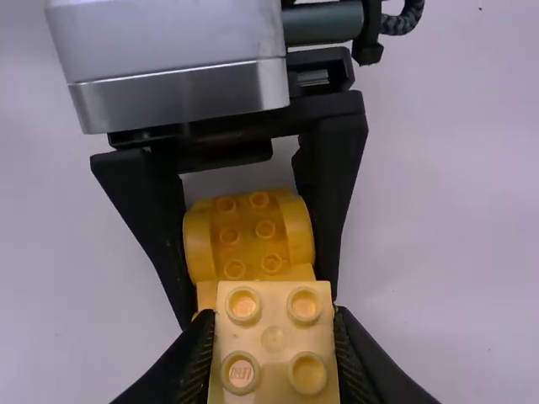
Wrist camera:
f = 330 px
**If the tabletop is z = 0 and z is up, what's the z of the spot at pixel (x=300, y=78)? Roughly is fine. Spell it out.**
seventy-eight millimetres

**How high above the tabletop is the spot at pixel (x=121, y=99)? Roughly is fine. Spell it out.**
ninety-nine millimetres

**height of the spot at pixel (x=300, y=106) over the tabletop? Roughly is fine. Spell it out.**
seventy-seven millimetres

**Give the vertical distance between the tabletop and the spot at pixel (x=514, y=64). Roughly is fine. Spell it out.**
zero millimetres

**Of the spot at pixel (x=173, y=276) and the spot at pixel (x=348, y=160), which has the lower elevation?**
the spot at pixel (x=173, y=276)

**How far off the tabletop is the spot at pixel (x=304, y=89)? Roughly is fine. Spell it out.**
seventy-six millimetres

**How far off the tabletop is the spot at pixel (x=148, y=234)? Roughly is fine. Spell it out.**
fifty-one millimetres

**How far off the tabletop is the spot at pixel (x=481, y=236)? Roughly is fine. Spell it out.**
zero millimetres

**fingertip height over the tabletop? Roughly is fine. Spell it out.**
sixty millimetres

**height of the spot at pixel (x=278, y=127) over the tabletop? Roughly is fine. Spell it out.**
seventy millimetres

